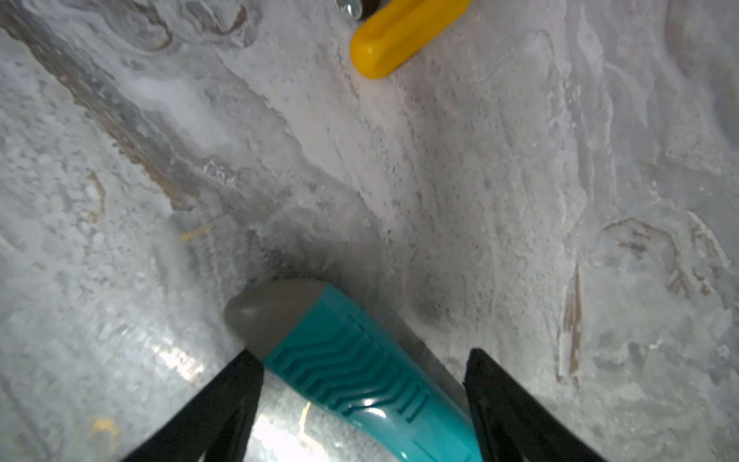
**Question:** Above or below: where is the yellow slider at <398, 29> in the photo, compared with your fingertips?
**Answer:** In the photo, the yellow slider at <398, 29> is above the fingertips.

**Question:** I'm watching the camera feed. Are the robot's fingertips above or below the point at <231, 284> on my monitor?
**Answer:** In the image, the robot's fingertips are below the point at <231, 284>.

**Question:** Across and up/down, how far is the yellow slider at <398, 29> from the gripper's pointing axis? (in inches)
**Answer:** Move 0.5 inches right and 4.1 inches up.

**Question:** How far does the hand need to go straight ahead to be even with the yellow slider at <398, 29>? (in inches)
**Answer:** Roughly 1.8 inches.

